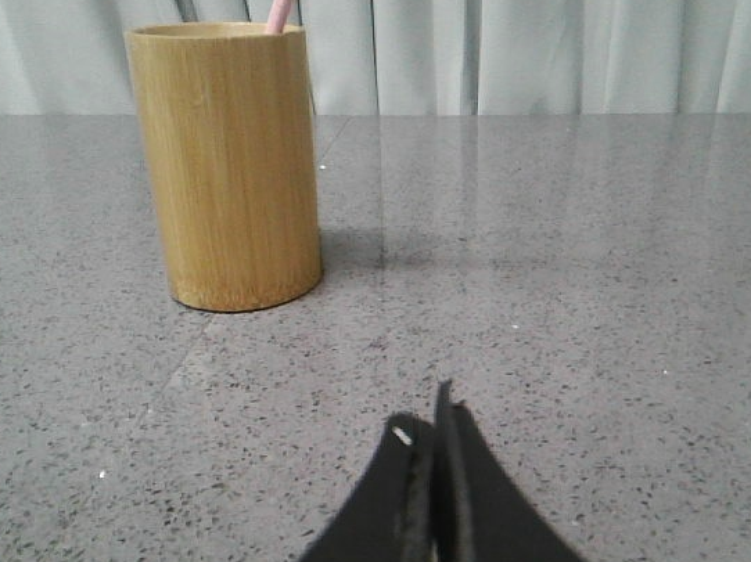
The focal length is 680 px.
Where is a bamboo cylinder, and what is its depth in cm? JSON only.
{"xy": [221, 87], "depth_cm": 29.6}
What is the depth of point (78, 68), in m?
0.750
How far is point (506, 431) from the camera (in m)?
0.254
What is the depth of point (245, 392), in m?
0.279
